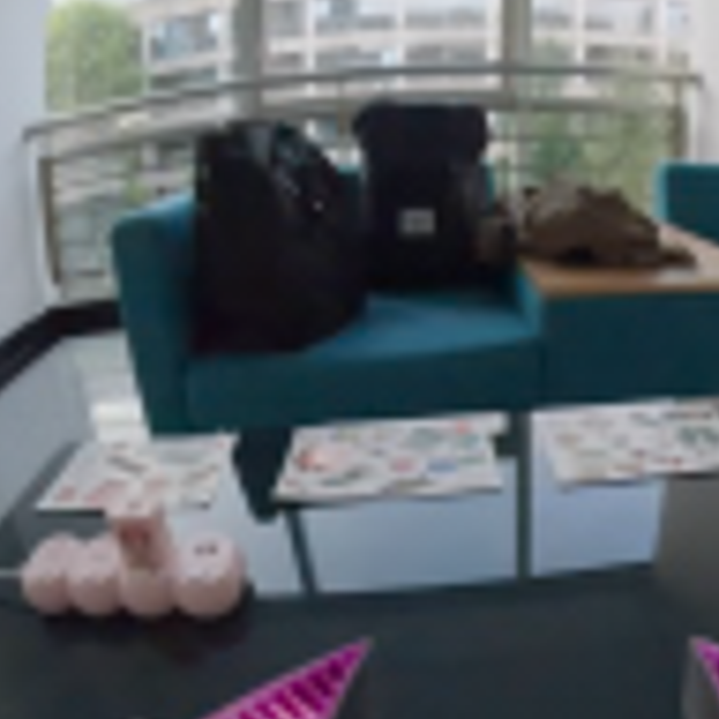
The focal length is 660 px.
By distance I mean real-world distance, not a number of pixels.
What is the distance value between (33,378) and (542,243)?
2450 mm

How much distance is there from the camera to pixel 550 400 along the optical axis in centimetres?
104.7

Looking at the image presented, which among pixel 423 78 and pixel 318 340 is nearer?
pixel 318 340

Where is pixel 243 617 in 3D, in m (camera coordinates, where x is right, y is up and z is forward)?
(-0.091, -0.182, 0.444)

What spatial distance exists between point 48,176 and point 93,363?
1.090 meters

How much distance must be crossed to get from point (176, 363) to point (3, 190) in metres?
2.343

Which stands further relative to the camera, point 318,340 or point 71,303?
point 71,303

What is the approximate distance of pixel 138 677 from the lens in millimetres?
392

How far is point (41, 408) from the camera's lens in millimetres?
2371

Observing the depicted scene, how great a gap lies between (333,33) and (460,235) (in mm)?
2042

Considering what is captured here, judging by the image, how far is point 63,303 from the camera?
322.4 cm

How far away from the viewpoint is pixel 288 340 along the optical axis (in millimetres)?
1093

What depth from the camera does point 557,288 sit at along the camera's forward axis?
0.996 metres

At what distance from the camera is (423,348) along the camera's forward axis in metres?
1.043

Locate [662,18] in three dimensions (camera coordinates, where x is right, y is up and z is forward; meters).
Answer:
(1.372, 1.713, 2.647)

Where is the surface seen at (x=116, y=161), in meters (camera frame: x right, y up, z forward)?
(-1.280, 0.989, 3.055)

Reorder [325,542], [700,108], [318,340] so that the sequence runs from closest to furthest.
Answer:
[325,542] → [318,340] → [700,108]

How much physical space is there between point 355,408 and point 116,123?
2.630 meters

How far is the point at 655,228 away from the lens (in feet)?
3.539

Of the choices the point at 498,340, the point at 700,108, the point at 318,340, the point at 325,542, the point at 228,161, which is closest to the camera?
the point at 325,542

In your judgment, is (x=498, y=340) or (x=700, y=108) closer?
(x=498, y=340)

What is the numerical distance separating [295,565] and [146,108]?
302.0 cm

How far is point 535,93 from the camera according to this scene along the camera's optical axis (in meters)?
2.791
